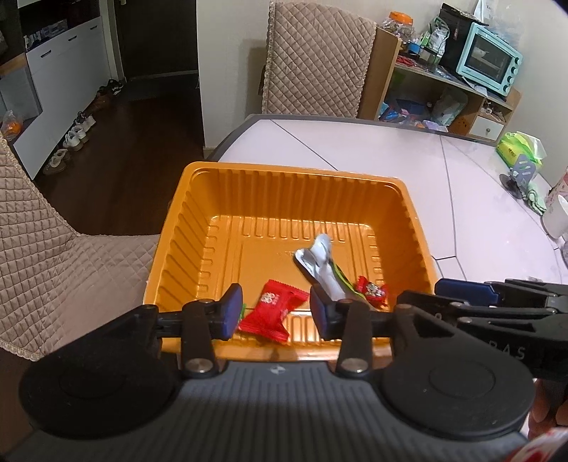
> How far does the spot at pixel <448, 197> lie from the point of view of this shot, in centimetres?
41.5 centimetres.
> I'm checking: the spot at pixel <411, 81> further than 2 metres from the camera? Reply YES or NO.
NO.
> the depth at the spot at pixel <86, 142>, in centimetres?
161.8 centimetres.
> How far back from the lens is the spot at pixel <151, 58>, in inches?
85.0 inches.
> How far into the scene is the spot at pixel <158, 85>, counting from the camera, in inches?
86.7 inches.
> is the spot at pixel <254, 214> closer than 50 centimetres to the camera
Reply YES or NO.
YES.
